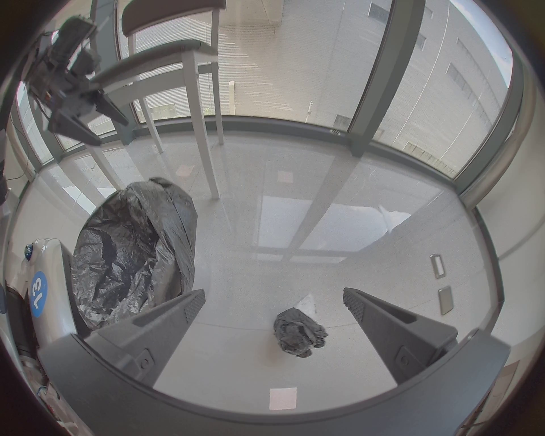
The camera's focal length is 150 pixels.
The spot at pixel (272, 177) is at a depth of 23 in.
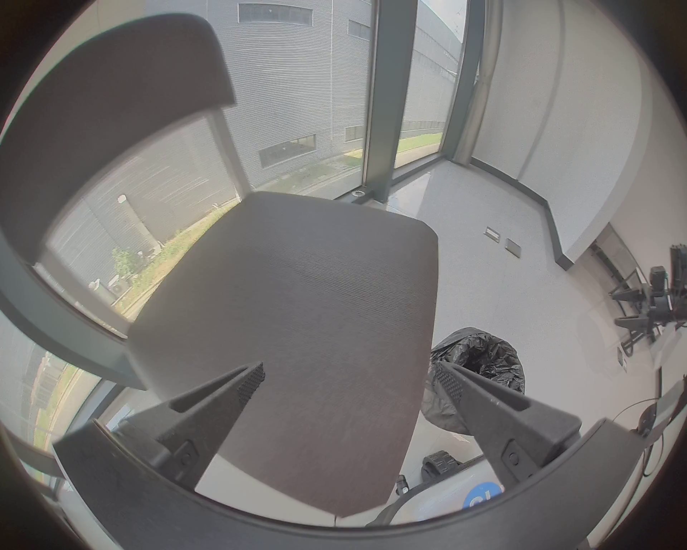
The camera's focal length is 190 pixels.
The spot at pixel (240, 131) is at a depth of 17 in.
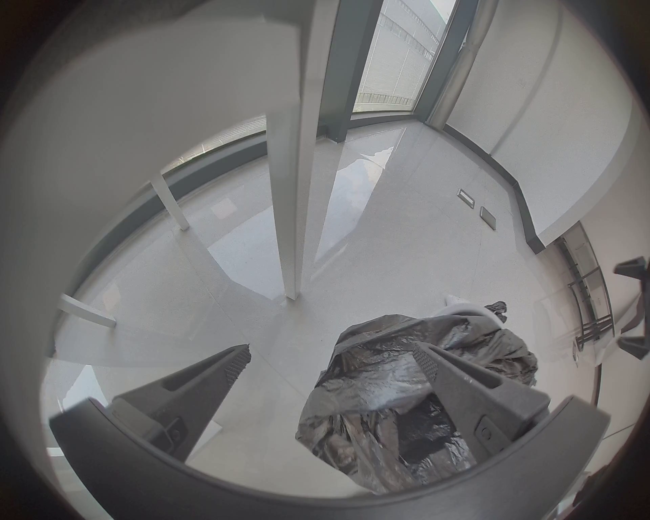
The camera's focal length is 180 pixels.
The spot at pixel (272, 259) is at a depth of 16 in.
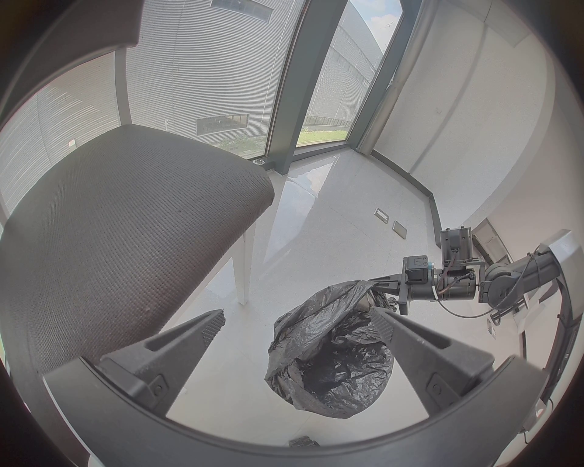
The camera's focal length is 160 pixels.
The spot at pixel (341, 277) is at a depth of 24 in.
